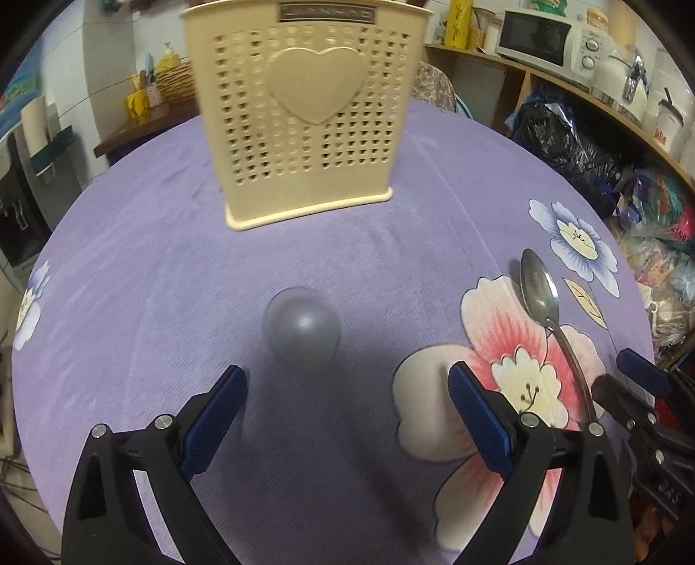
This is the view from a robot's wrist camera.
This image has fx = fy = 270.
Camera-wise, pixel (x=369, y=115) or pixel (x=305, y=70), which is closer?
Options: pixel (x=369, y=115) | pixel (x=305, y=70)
pixel (x=305, y=70)
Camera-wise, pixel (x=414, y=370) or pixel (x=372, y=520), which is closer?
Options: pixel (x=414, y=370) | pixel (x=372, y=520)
pixel (x=372, y=520)
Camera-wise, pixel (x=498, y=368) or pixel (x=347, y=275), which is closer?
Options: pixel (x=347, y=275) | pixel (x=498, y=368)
pixel (x=498, y=368)
